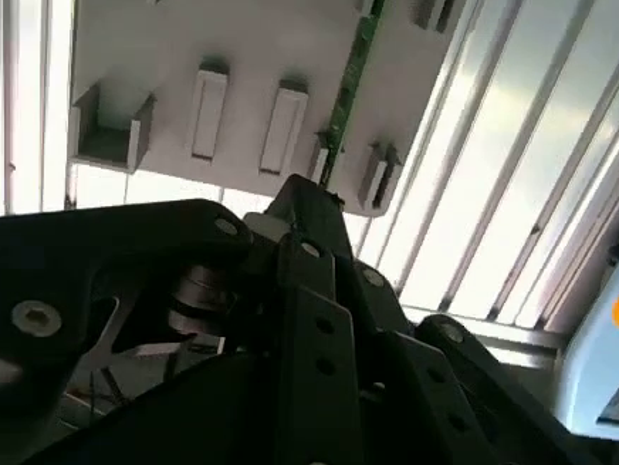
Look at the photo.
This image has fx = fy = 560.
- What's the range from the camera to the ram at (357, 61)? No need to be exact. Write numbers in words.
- three hundred sixteen millimetres
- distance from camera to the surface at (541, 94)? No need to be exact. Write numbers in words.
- three hundred fifty-five millimetres
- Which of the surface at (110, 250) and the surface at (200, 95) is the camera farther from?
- the surface at (200, 95)
